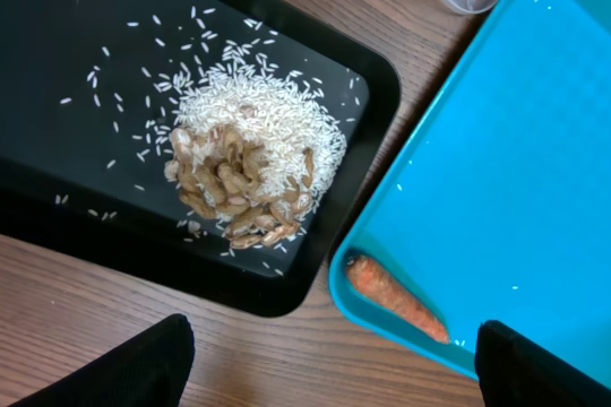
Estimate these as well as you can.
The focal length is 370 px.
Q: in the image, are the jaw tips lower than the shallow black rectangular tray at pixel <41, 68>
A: Yes.
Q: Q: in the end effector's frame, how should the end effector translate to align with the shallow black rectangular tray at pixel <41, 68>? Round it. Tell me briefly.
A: Just 7 inches to the left and 2 inches up.
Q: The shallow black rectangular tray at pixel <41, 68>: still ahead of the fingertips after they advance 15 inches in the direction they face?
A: No
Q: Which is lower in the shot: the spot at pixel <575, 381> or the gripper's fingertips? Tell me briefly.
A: In the shot, the spot at pixel <575, 381> appears lower than the gripper's fingertips.
